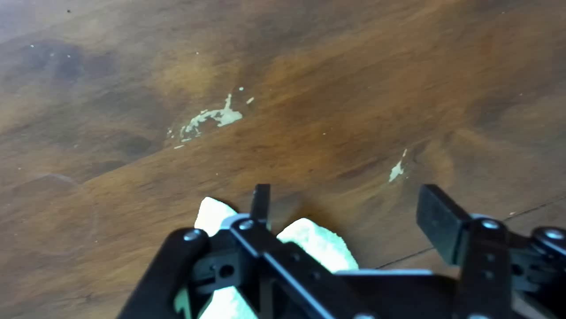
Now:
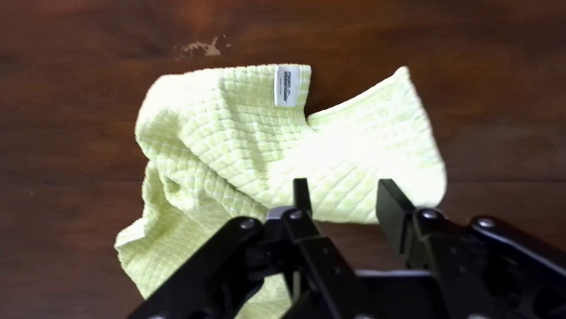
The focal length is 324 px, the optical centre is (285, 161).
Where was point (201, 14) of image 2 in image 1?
[198, 70]
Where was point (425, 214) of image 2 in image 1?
on the gripper
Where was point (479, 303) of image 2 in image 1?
on the gripper
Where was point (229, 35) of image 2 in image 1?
[247, 84]
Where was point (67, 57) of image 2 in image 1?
[9, 203]
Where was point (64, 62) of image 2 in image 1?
[6, 212]
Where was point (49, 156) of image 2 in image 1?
out of view
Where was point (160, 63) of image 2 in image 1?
[153, 161]
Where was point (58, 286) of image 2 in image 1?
out of view
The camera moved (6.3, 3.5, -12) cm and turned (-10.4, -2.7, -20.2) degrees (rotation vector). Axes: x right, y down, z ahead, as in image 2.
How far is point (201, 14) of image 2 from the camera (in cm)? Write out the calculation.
In image 1: (198, 70)
Lens distortion: small
Corrected for the turn = (198, 70) rotated by (10.4, 2.7, 20.2) degrees = (258, -20)
Shift in x = 258 - 201 = 57 px
Pixels from centre = 258 - 285 = -27 px
Depth = (focal length * move right - pixels from centre * move ahead) / shift = (324 * 6.3 - (-27) * (-12)) / 57 = (2041.2 - 324) / 57 = 1717.2 / 57 = 30.1 cm
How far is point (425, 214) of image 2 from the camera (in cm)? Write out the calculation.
In image 1: it moves with the camera, so can't triangulate
Depth: about 12.4 cm
